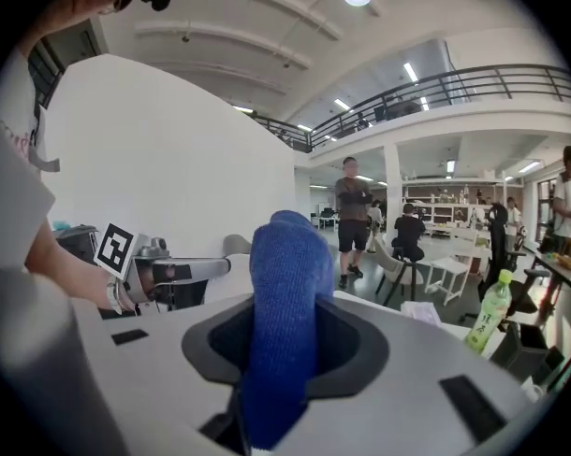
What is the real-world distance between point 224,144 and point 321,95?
430.5 cm

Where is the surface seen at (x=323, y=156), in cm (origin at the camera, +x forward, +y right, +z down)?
(357.2, 104.9, -198.0)

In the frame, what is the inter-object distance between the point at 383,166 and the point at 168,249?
5659mm

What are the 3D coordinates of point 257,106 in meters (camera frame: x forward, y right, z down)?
(5.156, -1.264, -5.513)

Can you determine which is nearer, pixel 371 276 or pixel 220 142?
pixel 220 142

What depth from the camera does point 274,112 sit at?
210.03 inches

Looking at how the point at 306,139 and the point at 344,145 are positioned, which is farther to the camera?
the point at 306,139

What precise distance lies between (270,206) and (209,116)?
1438 mm

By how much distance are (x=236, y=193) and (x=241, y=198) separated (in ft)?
0.30

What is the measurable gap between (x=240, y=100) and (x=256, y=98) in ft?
2.35

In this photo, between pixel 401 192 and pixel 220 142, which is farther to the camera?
pixel 401 192

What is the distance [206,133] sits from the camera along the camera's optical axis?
53.28 inches

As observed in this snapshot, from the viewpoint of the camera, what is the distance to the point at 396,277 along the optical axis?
1.03 meters

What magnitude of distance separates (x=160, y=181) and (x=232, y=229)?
38.83 inches

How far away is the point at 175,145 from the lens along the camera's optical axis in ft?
3.88

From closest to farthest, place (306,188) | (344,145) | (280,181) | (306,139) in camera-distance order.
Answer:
1. (280,181)
2. (344,145)
3. (306,139)
4. (306,188)

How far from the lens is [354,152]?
280.2 centimetres

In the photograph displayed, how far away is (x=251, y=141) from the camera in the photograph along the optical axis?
1684 mm

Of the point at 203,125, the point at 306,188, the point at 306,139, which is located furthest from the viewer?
the point at 306,188

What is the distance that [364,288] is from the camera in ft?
5.57

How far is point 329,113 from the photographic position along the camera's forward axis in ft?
17.16

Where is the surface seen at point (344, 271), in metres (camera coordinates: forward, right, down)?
(1.977, 0.887, 0.655)

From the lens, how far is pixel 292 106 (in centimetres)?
436.4
